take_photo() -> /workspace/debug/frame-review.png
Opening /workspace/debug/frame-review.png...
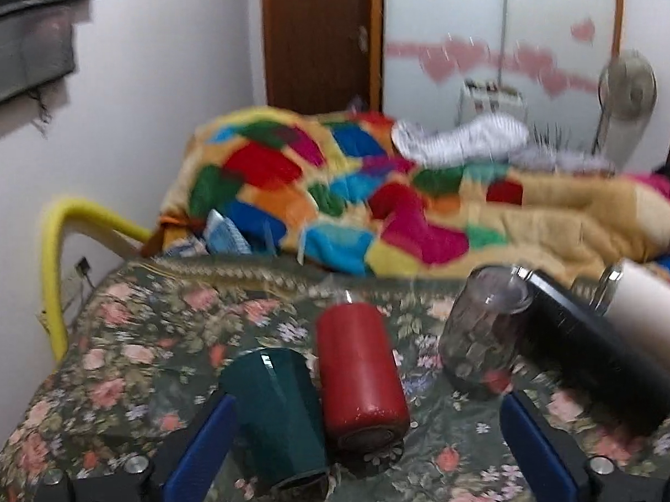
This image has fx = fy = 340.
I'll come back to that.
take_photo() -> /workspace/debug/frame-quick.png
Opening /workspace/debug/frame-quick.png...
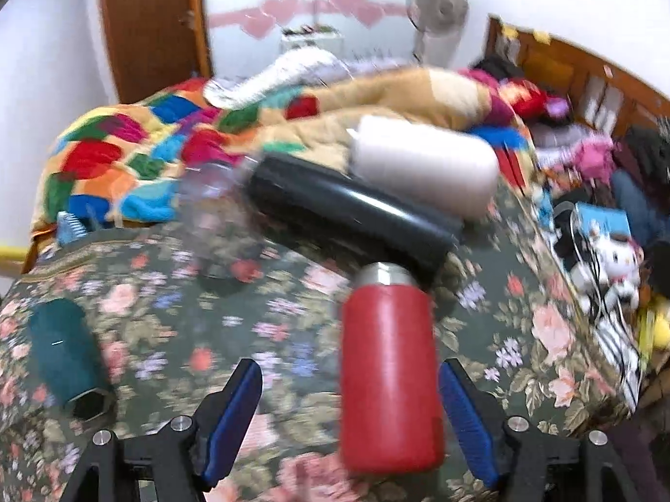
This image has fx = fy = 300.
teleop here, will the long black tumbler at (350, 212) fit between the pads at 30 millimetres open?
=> No.
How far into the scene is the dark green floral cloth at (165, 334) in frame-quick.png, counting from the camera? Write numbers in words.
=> Two hundred sixteen millimetres.
